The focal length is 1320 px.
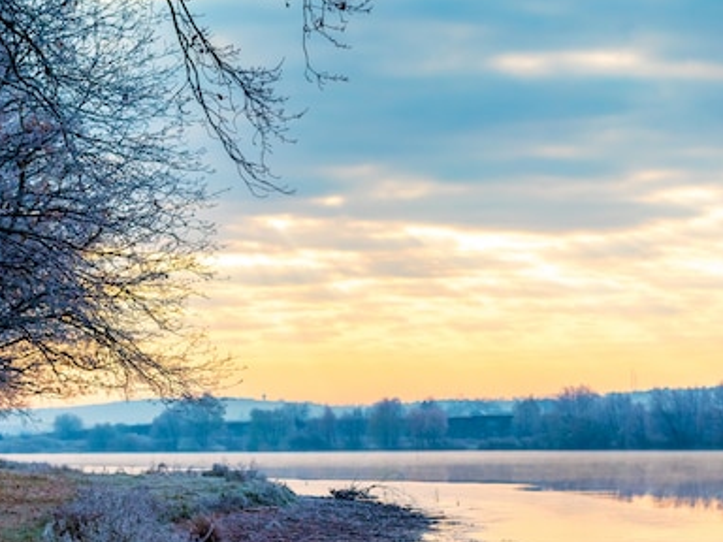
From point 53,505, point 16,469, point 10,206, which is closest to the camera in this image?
point 10,206

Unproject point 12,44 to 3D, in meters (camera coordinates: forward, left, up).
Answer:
(13.58, 3.54, 2.31)

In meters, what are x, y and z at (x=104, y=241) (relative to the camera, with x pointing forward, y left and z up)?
(19.95, 3.84, 0.44)

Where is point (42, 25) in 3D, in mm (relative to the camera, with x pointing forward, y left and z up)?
(13652, 3261, 2517)

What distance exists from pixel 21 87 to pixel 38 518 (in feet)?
31.4

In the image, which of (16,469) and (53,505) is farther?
(16,469)

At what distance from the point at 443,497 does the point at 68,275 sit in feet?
134

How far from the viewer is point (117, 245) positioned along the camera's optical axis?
2002 centimetres

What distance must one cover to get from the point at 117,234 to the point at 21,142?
72.8 inches

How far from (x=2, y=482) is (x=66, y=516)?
14.8 metres

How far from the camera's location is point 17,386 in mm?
31208

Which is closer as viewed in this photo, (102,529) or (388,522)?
(102,529)

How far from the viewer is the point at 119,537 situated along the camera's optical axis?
15.4 meters

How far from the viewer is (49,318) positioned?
2191cm

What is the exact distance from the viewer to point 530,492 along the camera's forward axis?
193 ft

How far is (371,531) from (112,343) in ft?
49.8

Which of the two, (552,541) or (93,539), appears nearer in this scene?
(93,539)

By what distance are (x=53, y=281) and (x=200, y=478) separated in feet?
87.5

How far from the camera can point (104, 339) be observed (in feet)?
68.6

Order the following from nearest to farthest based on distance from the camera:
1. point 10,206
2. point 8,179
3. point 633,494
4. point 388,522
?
point 8,179 < point 10,206 < point 388,522 < point 633,494

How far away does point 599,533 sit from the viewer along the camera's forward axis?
3498cm

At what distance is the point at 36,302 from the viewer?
19930 millimetres

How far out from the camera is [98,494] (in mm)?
20999
